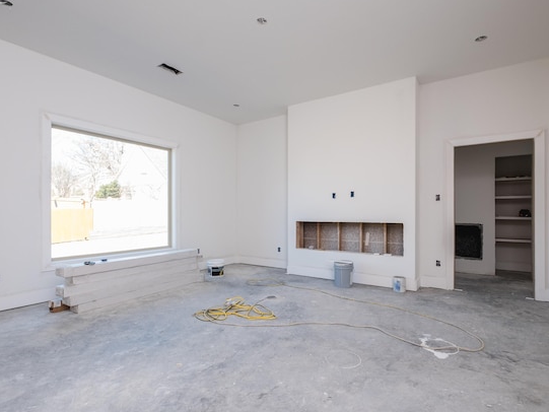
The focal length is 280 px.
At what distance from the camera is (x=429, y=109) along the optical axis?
4.64 meters

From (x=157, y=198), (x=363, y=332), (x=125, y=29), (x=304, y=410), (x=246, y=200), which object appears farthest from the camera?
(x=246, y=200)

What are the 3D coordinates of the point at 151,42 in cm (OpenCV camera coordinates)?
(-154, -207, 367)

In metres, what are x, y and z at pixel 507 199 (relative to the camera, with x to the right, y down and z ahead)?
(4.85, -0.14, 5.58)

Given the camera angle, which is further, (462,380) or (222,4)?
(222,4)

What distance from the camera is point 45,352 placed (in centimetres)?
259

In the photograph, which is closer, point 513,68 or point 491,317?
point 491,317

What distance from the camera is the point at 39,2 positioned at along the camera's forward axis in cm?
304

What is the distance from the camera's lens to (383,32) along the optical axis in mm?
3320

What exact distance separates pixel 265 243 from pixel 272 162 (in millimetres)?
1859

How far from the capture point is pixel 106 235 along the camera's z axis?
4922 mm

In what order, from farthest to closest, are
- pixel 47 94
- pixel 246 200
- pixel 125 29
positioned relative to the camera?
pixel 246 200, pixel 47 94, pixel 125 29

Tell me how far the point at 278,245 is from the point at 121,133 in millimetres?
3691

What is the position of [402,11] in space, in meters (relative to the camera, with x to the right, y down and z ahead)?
(1.37, -2.08, 2.95)

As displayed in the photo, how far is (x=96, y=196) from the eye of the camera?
4883mm

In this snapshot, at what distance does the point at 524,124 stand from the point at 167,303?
5.67 metres

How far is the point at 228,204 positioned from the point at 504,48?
5689 mm

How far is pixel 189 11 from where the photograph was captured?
3.10 metres

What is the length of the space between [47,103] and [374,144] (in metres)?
4.93

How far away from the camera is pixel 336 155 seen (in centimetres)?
519

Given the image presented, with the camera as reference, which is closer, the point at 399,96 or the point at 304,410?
the point at 304,410

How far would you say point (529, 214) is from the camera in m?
5.23

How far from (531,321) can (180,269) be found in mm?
4838
